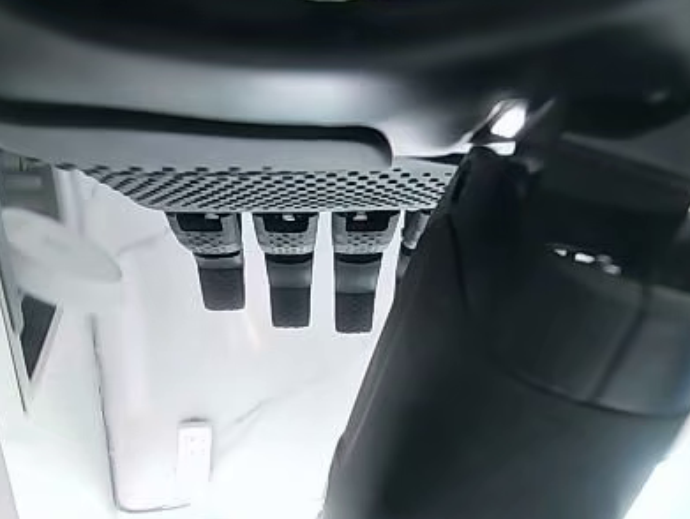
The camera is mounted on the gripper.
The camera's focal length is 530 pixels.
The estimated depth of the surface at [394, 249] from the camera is 182 millimeters.
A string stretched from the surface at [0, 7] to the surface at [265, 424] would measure 1210 millimeters.
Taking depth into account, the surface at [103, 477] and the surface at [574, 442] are 1104 millimeters apart.
